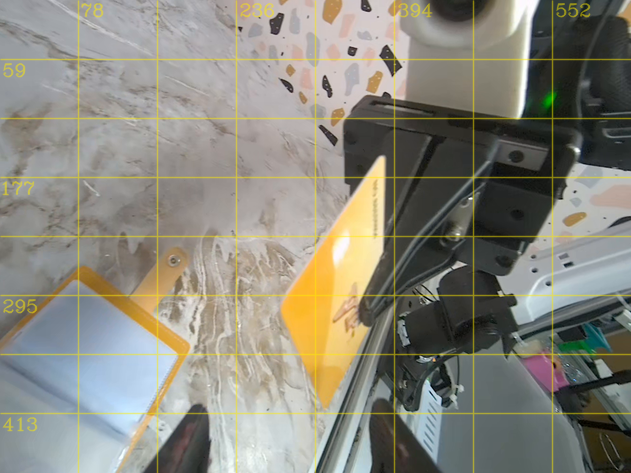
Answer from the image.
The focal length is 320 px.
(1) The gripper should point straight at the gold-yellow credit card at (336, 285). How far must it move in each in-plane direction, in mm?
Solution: right: 16; up: 32
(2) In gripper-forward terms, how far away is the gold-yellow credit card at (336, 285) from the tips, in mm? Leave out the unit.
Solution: 21
